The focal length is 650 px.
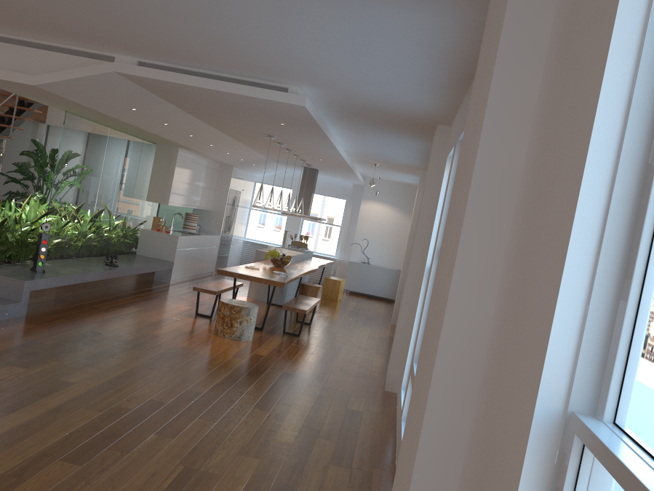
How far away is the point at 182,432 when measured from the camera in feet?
14.2

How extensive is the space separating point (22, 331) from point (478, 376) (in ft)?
17.9

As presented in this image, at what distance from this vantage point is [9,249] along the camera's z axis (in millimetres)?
7342

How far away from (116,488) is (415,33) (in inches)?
116

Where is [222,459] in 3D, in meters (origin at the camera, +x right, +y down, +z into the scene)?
(-0.65, 1.32, 4.01)

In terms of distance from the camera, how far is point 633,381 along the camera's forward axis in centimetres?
100

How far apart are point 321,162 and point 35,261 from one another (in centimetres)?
528

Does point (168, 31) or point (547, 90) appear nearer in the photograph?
point (547, 90)

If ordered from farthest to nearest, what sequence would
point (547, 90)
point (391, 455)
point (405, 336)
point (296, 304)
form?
point (296, 304) → point (405, 336) → point (391, 455) → point (547, 90)

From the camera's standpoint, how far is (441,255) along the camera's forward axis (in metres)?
2.30

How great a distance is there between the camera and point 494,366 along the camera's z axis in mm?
1550

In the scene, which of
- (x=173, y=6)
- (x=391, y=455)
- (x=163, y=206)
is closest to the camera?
(x=173, y=6)

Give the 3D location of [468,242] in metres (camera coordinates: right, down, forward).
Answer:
(0.38, -0.01, 1.71)

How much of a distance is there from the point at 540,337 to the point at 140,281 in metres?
9.86

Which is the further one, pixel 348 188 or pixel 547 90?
pixel 348 188

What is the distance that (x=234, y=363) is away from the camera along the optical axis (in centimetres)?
643

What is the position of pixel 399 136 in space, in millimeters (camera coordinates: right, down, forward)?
(861, -1299, 7679)

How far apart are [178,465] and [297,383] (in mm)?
2395

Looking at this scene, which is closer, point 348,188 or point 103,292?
point 103,292

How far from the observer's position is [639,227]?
1052mm

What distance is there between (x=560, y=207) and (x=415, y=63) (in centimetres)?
328

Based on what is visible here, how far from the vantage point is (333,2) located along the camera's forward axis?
134 inches

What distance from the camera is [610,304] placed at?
1.08m
